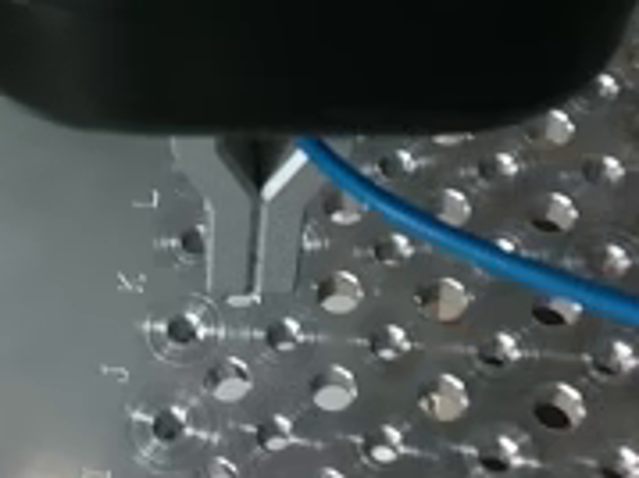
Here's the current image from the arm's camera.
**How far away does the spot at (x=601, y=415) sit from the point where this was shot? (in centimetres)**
Somewhere near 20.6 centimetres.

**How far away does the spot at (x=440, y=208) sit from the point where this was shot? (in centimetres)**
Somewhere near 22.8 centimetres.

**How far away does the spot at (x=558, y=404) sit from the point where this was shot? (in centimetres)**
Somewhere near 20.7 centimetres.

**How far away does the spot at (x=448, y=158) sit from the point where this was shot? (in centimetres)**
Somewhere near 23.2 centimetres.

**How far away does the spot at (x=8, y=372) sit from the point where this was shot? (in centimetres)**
Somewhere near 21.4 centimetres.

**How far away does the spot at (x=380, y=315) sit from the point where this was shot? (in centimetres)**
Somewhere near 21.6 centimetres.

